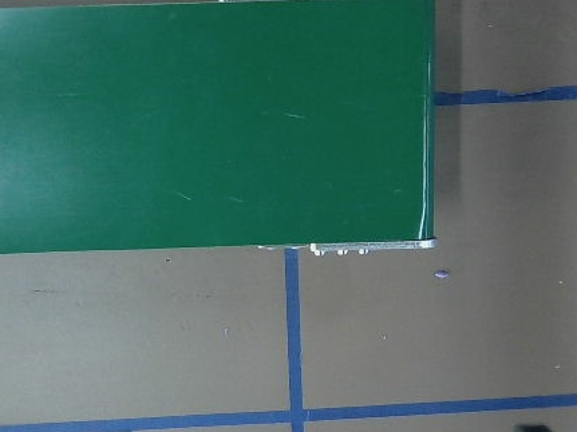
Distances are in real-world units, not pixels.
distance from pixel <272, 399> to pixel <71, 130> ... 0.253 meters
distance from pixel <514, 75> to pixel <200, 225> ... 0.253 meters
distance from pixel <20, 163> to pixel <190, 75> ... 0.117 meters
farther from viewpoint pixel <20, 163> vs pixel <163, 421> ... Pixel <163, 421>
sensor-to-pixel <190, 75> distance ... 0.373 meters
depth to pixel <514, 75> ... 0.451 meters
